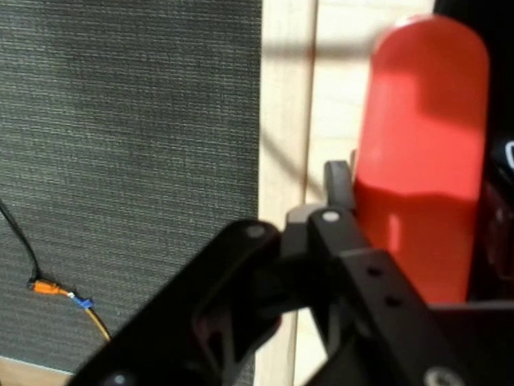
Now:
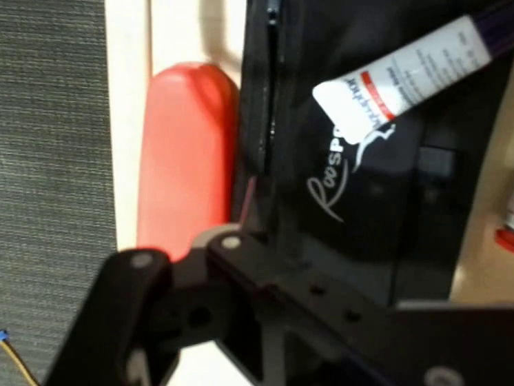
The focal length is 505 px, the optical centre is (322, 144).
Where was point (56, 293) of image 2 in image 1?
[137, 265]
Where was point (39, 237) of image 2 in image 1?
[122, 210]
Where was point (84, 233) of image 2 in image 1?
[164, 208]
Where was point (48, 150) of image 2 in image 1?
[130, 125]
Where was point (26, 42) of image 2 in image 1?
[109, 16]
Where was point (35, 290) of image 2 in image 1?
[118, 261]
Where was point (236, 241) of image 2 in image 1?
on the gripper
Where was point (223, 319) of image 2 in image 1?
on the gripper
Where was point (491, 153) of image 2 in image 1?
out of view
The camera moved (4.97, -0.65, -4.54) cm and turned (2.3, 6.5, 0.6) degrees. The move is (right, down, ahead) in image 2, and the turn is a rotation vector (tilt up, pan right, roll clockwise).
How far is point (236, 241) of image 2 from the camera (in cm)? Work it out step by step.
In image 1: it moves with the camera, so can't triangulate
Estimated depth ≈ 11.5 cm
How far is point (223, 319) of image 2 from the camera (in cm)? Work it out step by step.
In image 1: it moves with the camera, so can't triangulate
Estimated depth ≈ 11.6 cm
